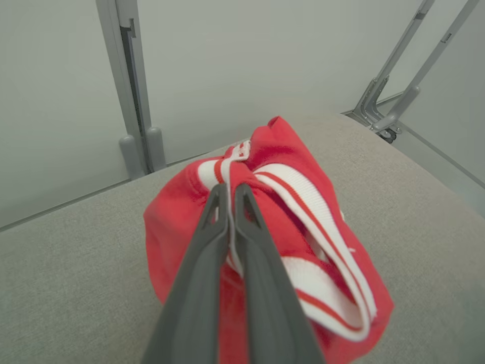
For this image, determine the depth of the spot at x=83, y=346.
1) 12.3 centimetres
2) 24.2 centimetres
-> 2) 24.2 centimetres
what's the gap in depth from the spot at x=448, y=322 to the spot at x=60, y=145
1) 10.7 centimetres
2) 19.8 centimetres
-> 2) 19.8 centimetres
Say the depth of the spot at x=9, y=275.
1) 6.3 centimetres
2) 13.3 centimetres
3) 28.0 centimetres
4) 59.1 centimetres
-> 3) 28.0 centimetres
